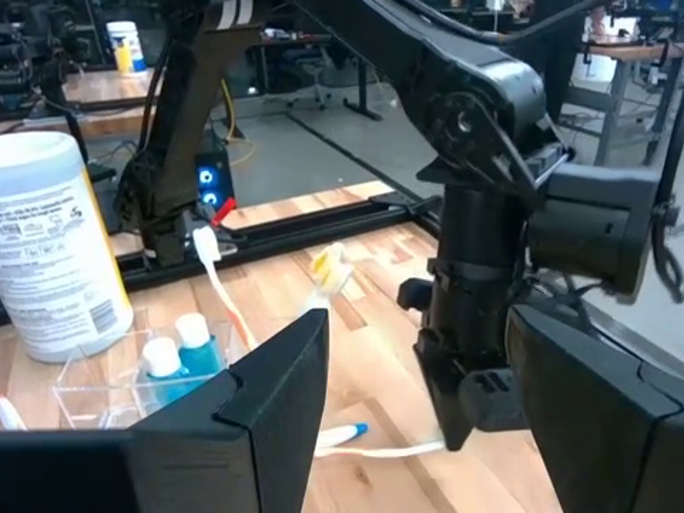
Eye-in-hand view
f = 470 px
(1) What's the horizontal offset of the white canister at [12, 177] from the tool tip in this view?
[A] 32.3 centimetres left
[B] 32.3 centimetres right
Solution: A
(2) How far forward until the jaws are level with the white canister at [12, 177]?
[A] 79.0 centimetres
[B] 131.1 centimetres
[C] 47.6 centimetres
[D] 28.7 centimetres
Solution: D
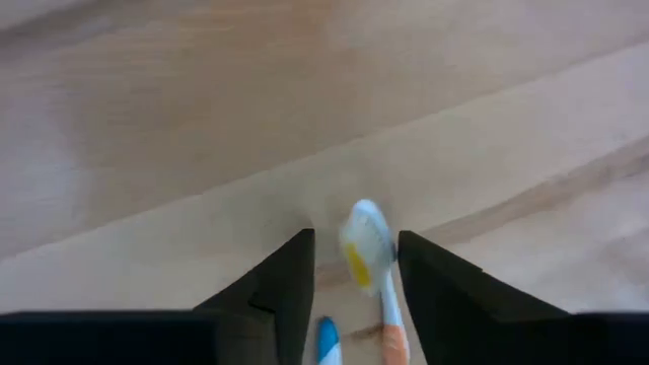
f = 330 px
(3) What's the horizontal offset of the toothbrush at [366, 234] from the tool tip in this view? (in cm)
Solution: 0.3 centimetres right
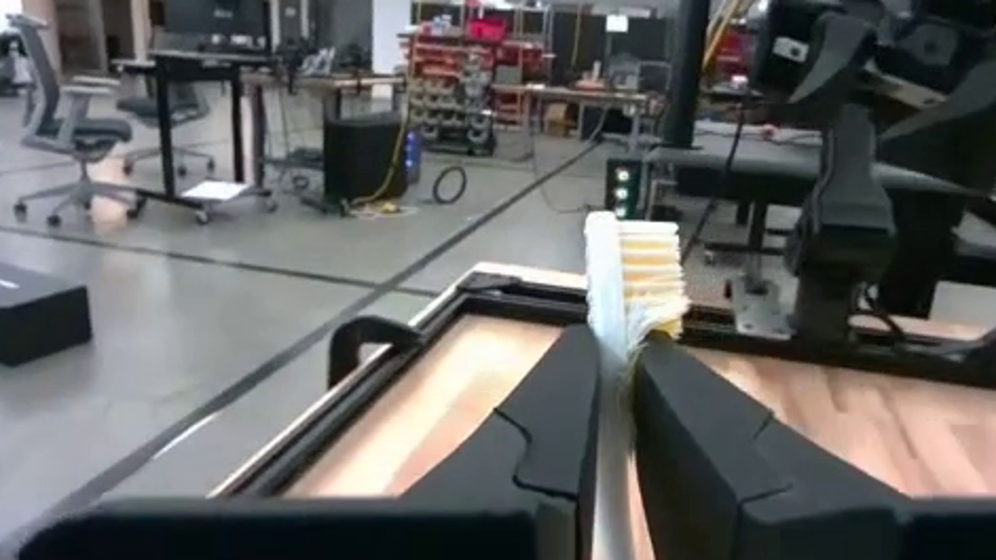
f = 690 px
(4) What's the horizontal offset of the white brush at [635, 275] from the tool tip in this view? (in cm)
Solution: 0.4 centimetres right
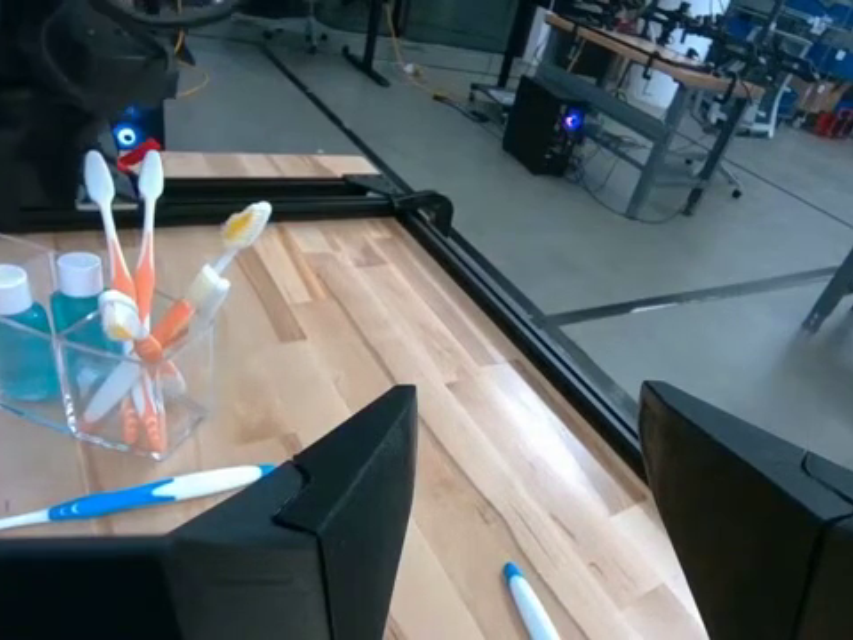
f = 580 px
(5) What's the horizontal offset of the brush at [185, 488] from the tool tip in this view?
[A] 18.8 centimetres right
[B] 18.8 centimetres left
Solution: B
